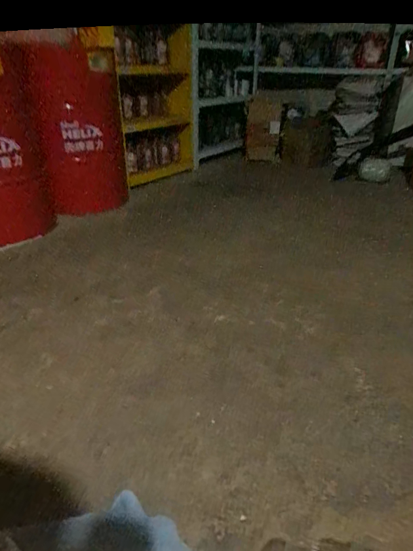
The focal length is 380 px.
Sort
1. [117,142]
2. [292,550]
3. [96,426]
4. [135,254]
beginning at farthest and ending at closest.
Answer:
[117,142] > [135,254] > [96,426] > [292,550]

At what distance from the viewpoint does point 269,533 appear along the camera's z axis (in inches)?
29.16

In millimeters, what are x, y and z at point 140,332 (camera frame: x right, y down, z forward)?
(-231, 201, 1336)

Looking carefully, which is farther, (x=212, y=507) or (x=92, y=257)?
(x=92, y=257)

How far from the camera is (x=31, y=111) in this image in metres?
1.477

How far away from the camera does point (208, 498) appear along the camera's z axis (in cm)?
79.9

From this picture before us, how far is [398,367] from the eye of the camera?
121.9cm

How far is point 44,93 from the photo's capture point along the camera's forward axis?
1.376m

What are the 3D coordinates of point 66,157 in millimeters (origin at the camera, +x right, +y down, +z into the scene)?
(-578, -488, 1570)

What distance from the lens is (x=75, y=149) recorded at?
1.570 m

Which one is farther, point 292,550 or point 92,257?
point 92,257

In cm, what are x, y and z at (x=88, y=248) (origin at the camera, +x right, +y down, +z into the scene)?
(-48.8, -11.3, 157.8)

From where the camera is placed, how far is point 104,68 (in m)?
1.307

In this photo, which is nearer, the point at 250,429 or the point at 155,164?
the point at 250,429

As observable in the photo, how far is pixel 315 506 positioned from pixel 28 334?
977 mm

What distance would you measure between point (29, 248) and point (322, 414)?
1.300 meters

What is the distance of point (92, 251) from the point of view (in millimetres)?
1582

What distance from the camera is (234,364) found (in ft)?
3.882

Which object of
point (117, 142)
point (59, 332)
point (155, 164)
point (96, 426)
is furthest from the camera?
point (155, 164)

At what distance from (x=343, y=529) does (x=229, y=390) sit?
0.428 meters

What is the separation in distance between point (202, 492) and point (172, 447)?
0.421 ft

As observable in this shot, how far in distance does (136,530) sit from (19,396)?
0.897 meters

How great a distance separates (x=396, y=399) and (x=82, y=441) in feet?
2.769
